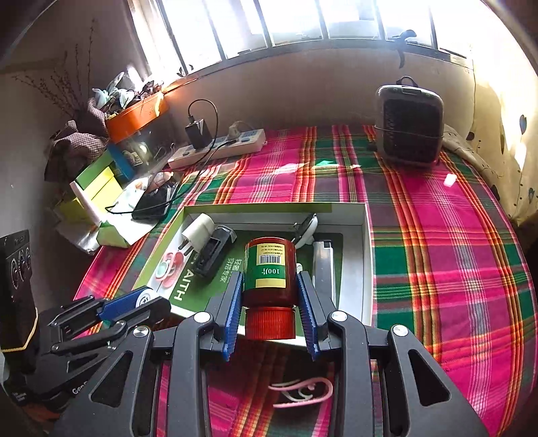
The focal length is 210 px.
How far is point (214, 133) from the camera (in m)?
0.586
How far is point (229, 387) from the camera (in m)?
0.141
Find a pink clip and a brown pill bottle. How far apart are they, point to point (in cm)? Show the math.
Pink clip: pixel (284, 387), depth ≈ 12.2 cm
Brown pill bottle: pixel (269, 294), depth ≈ 9.7 cm
Offset across the image ≈ 9.0 cm
Depth offset = 12.2 - 9.7 = 2.5 cm
Total distance = √(offset across the image² + depth offset²) = √(9.0² + 2.5²) = 9.3 cm
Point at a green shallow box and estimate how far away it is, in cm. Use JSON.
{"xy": [342, 223], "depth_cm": 22.8}
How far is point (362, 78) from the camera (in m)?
0.355
